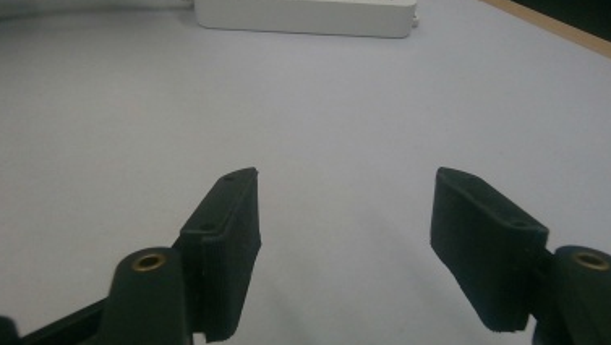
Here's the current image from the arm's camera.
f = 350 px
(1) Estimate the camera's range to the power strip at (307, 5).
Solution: 12.1 in or so.
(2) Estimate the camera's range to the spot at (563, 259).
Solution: 2.5 in or so.
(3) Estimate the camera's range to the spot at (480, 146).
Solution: 9.3 in or so.
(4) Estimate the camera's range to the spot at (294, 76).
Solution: 10.8 in or so.
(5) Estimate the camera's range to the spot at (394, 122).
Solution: 9.7 in or so.
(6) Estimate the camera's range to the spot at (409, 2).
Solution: 12.3 in or so.
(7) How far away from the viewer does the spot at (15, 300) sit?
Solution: It's 5.8 in away.
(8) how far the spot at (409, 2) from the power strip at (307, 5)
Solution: It comes to 3.6 in.
